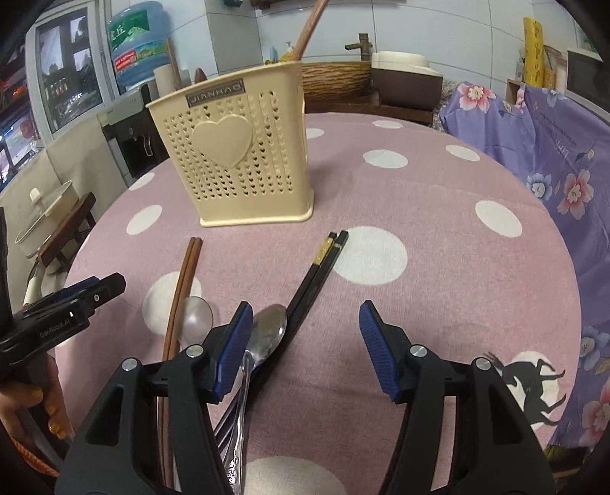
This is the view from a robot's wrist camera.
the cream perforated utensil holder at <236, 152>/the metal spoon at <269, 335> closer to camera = metal spoon
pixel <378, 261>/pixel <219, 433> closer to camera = pixel <219, 433>
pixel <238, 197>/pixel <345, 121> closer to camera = pixel <238, 197>
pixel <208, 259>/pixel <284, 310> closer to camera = pixel <284, 310>
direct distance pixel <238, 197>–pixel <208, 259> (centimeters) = 7
